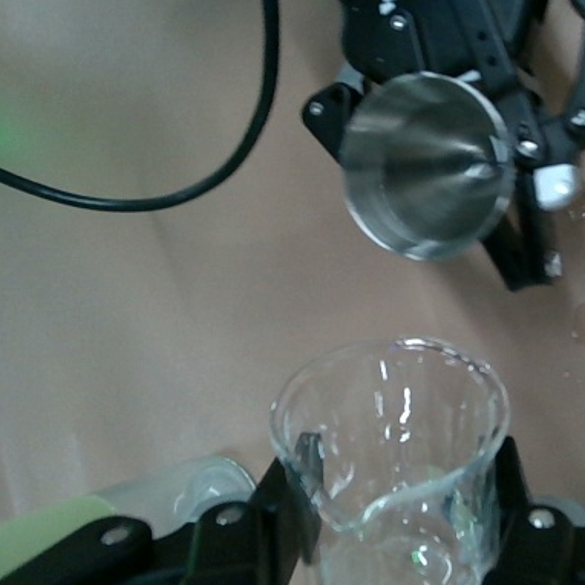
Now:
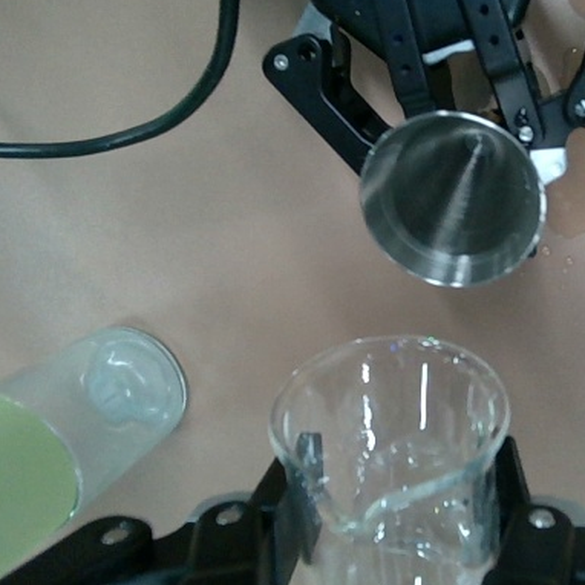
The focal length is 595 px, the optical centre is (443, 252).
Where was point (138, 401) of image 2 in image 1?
hidden
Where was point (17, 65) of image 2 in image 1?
[177, 227]
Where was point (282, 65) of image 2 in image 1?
moved
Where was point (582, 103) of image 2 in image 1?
moved
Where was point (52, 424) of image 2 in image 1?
hidden
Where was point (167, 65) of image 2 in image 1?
[284, 222]
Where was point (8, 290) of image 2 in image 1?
[137, 417]
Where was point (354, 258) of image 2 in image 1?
hidden
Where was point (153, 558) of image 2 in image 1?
on the gripper
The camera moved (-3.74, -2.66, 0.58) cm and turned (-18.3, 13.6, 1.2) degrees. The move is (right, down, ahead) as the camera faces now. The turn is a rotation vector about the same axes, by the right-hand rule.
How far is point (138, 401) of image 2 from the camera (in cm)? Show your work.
In image 1: hidden, so can't triangulate
Depth by eye ≈ 30.6 cm
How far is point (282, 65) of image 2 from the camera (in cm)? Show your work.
In image 1: it moved, so can't triangulate
Depth by eye ≈ 18.0 cm
